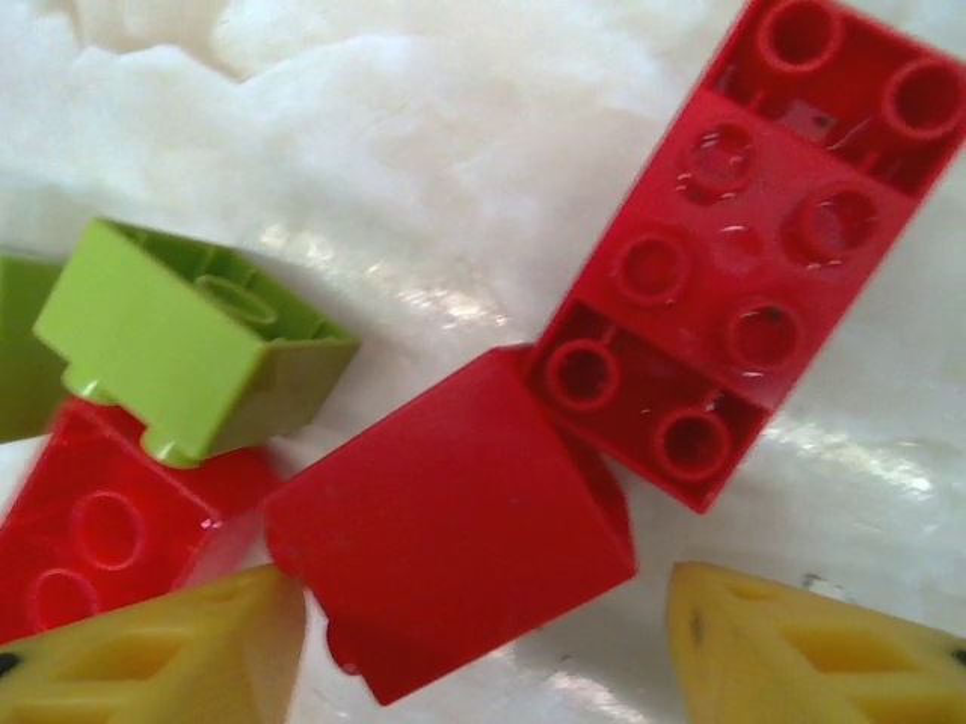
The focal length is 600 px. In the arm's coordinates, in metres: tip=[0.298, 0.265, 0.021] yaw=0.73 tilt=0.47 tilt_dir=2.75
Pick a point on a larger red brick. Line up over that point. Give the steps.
Larger red brick: at (740, 243)
Spot straight below the gripper: (487, 592)
Error right in the image ≈ 0.034 m
Error up in the image ≈ 0.051 m
Image right, in the arm's axes = (cos(yaw), sin(yaw)) = (cos(0.73), sin(0.73)) = (0.745, 0.667)
Image up, in the arm's axes = (-sin(yaw), cos(yaw)) = (-0.667, 0.745)
Move = error right × image right + error up × image up = 0.034 × (0.745, 0.667) + 0.051 × (-0.667, 0.745) = (-0.009, 0.061) m
New position = tip + move = (0.298, 0.265) + (-0.009, 0.061) = (0.289, 0.326) m
Length of the move = √((-0.009)² + 0.061²) = 0.062 m
Lined up to begin with (within 0.02 m)? 0.062 ≥ 0.02, so no
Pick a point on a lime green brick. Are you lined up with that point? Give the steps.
Lime green brick: at (198, 340)
Spot straight below the gripper: (487, 592)
Error right in the image ≈ -0.034 m
Error up in the image ≈ 0.040 m
Image right, in the arm's axes = (cos(yaw), sin(yaw)) = (cos(0.73), sin(0.73)) = (0.745, 0.667)
Image up, in the arm's axes = (-sin(yaw), cos(yaw)) = (-0.667, 0.745)
Move = error right × image right + error up × image up = -0.034 × (0.745, 0.667) + 0.040 × (-0.667, 0.745) = (-0.052, 0.007) m
New position = tip + move = (0.298, 0.265) + (-0.052, 0.007) = (0.246, 0.272) m
Length of the move = √((-0.052)² + 0.007²) = 0.052 m
Lined up (within 0.02 m)? 0.052 ≥ 0.02, so no
